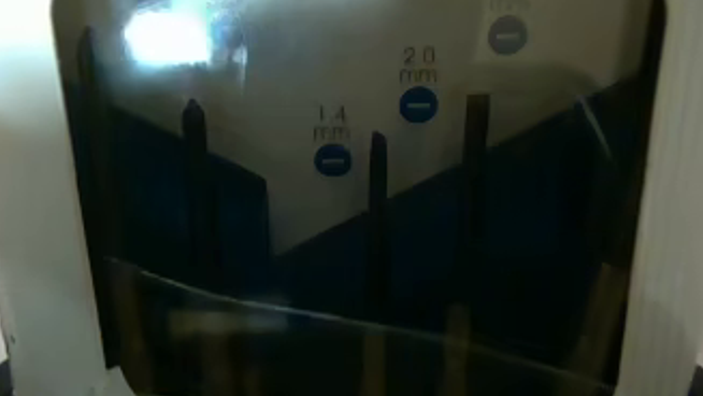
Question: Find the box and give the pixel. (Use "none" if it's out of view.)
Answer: (366, 7)

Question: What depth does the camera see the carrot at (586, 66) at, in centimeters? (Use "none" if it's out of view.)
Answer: none

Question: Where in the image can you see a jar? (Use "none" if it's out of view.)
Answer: none

